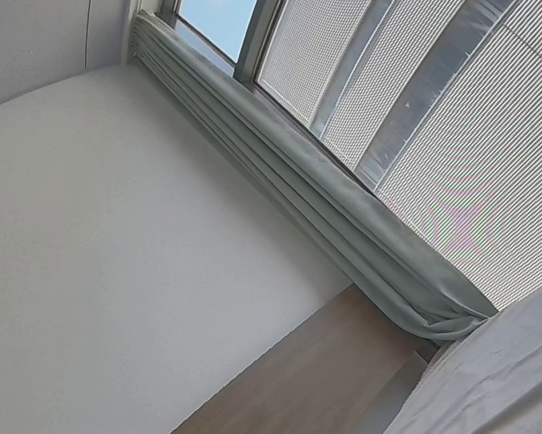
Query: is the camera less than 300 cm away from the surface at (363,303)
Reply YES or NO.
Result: YES
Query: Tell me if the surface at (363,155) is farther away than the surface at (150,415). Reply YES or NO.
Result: YES
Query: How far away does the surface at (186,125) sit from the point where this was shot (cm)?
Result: 206 cm
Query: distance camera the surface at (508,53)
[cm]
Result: 90 cm
